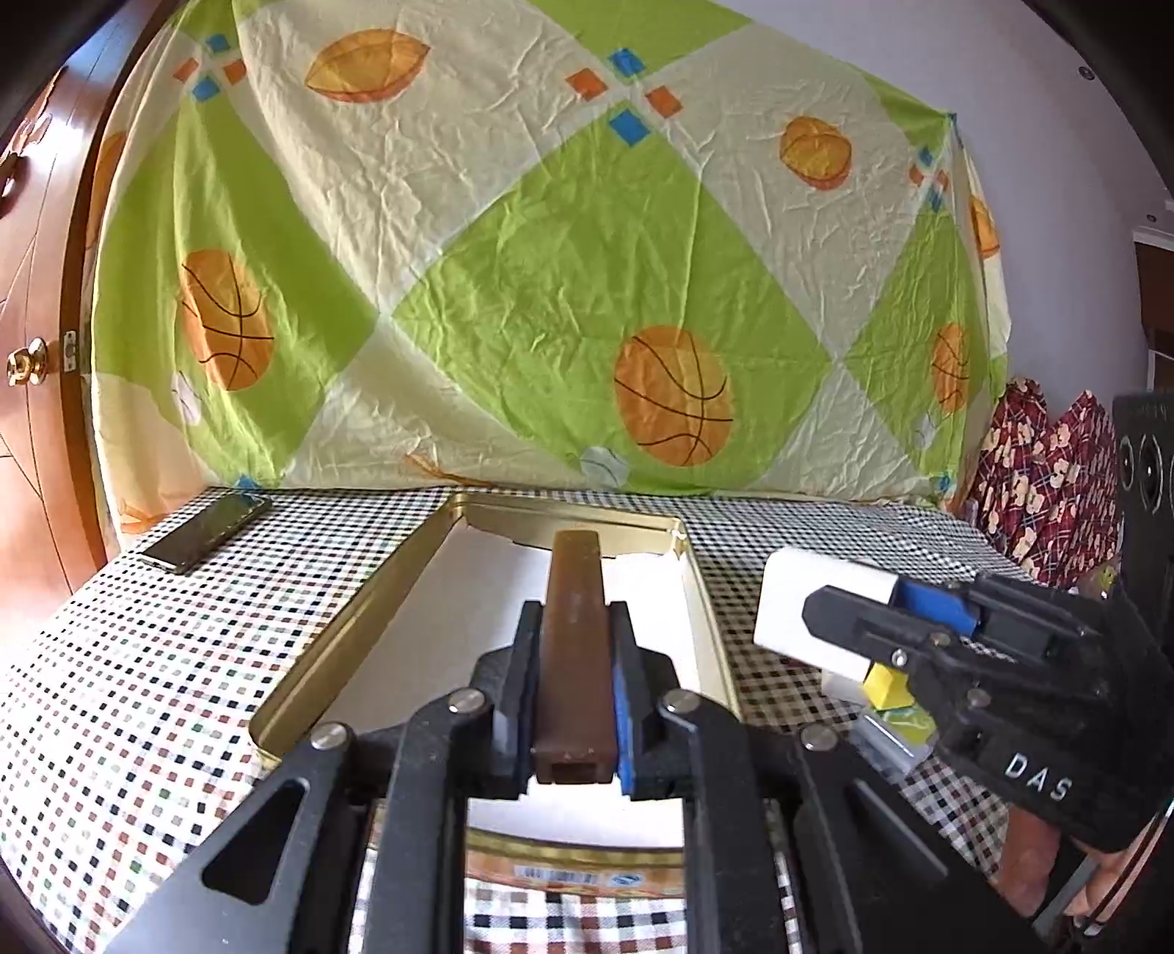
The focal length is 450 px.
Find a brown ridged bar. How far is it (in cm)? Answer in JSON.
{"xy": [577, 750], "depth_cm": 7.4}
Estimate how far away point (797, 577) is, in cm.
13.6
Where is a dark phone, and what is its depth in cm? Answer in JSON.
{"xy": [226, 514], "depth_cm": 36.5}
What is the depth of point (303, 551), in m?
0.34
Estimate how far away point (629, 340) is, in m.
0.45
